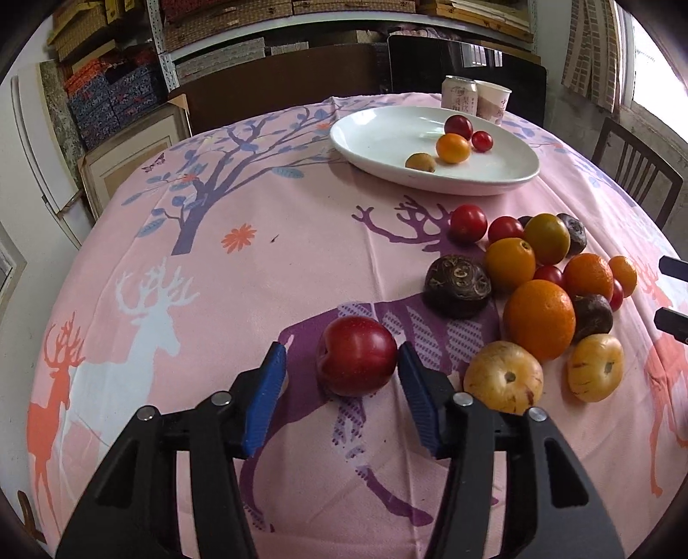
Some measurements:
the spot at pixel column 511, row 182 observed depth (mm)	182
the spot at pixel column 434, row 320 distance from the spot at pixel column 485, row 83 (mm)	493
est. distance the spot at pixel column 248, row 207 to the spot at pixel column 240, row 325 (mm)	133
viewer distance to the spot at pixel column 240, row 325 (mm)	161
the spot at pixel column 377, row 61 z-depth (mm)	832
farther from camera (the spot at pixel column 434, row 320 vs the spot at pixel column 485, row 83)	spot at pixel column 485, row 83
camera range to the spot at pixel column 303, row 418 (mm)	123
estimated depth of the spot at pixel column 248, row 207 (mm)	243
